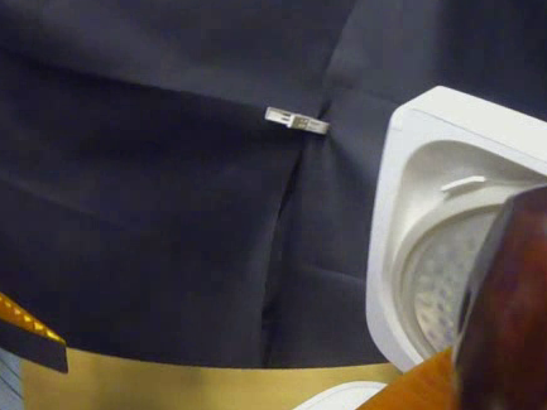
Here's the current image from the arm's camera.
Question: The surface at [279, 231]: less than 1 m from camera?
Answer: Yes.

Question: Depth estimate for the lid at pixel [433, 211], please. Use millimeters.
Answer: 171 mm.

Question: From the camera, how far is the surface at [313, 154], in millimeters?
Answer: 714 mm.

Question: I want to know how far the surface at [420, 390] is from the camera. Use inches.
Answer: 4.0 in.

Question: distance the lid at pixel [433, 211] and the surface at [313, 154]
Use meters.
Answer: 0.553 m.

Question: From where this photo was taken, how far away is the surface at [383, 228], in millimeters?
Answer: 195 mm.

